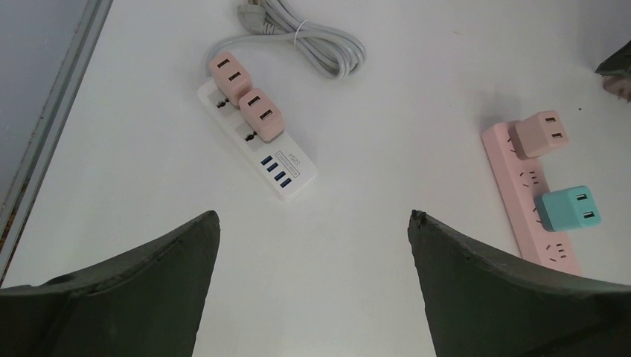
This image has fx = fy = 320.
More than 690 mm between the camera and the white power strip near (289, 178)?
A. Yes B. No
B
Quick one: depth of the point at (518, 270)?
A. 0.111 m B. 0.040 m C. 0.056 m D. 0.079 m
D
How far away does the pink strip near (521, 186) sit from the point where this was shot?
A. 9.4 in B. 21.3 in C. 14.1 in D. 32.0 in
C
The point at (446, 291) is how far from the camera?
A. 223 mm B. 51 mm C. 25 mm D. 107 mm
D
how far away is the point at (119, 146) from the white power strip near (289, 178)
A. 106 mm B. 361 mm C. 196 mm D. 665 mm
C
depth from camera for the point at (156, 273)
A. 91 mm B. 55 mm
A
